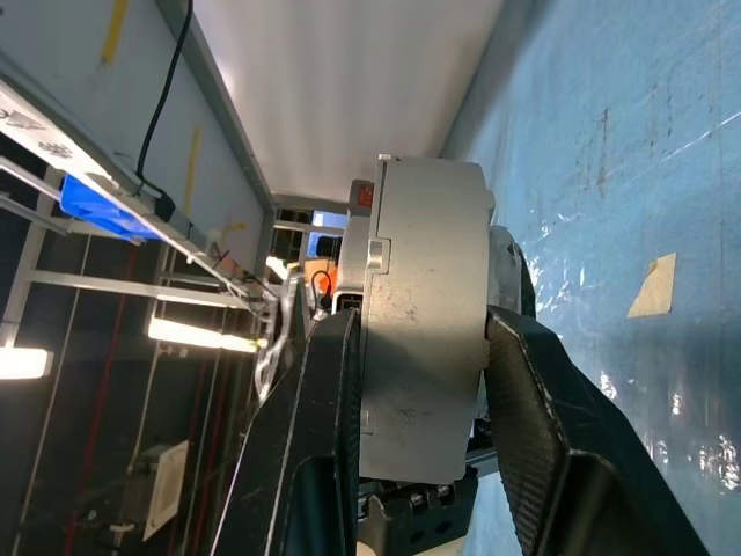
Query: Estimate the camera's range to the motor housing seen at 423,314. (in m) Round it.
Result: 0.09 m.
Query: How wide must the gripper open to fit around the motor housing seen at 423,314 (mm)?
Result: 24 mm.
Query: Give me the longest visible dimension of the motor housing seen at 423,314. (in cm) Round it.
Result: 7 cm.
